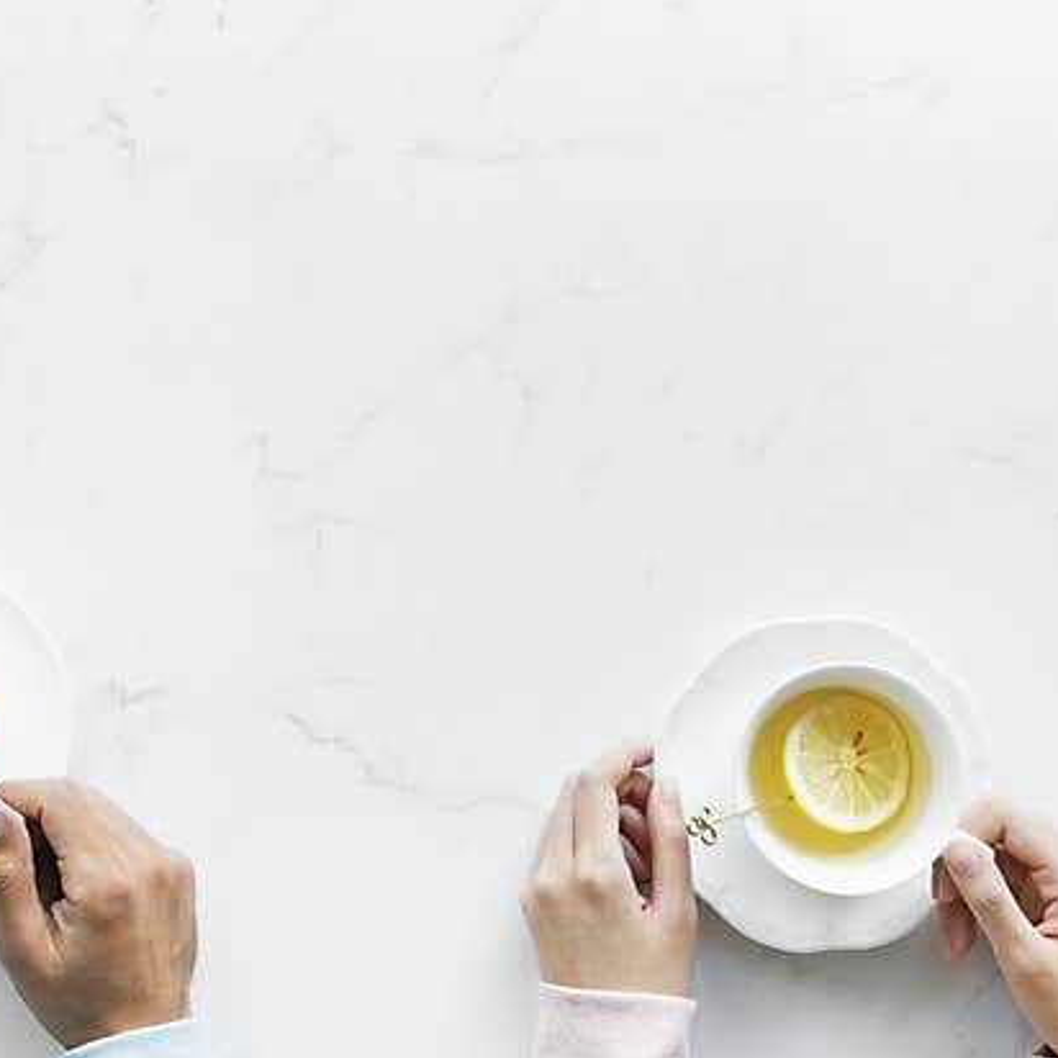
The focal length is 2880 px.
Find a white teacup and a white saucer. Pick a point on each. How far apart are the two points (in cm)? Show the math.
White teacup: at (920, 817), depth ≈ 121.5 cm
White saucer: at (1, 692), depth ≈ 122.8 cm
Offset in the image plane ≈ 39.3 cm
Depth offset = 122.8 - 121.5 = 1.3 cm
Distance = sqrt(offset in the image plane^2 + depth offset^2) = sqrt(39.3^2 + 1.3^2) = 39.3 cm
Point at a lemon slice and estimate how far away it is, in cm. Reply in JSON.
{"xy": [848, 761], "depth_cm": 122.8}
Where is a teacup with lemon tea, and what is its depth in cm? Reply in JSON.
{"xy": [846, 779], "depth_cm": 122.7}
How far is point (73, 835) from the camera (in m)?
1.217
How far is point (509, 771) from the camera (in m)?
1.264
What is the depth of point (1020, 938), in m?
1.213
